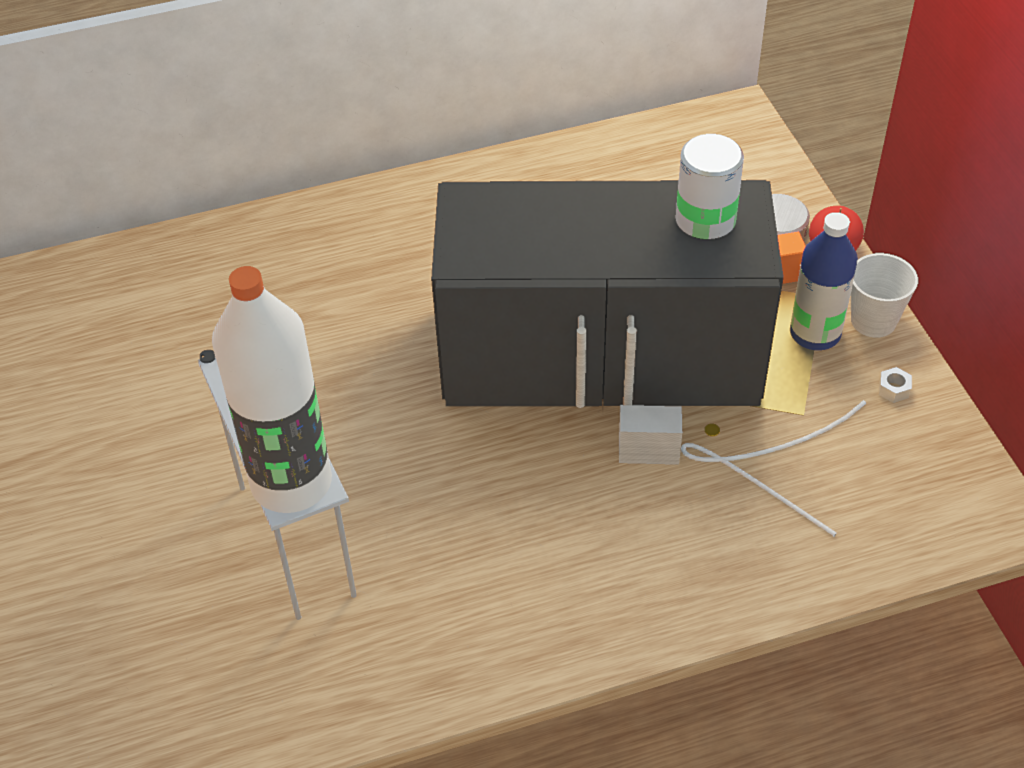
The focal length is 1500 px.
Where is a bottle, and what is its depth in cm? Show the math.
Position in the image: (824, 286)
Edges: (799, 276), (851, 286)
Apparent span = √((851 − 799)² + (286 − 276)²) = 53 px
Physical span ≈ 6.7 cm
Distance = focal length × physical span ÷ apparent span = 1500 × 6.7 ÷ 53 = 189.6 cm
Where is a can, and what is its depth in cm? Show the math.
Position in the image: (709, 186)
Edges: (702, 238), (714, 135)
Apparent span = √((714 − 702)² + (238 − 135)²) = 104 px
Physical span ≈ 12.5 cm
Distance = focal length × physical span ÷ apparent span = 1500 × 12.5 ÷ 104 = 180.3 cm
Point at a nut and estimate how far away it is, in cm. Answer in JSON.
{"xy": [897, 379], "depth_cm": 196.9}
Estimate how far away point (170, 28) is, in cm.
200.5
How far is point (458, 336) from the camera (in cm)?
185.8
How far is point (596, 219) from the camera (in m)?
1.86
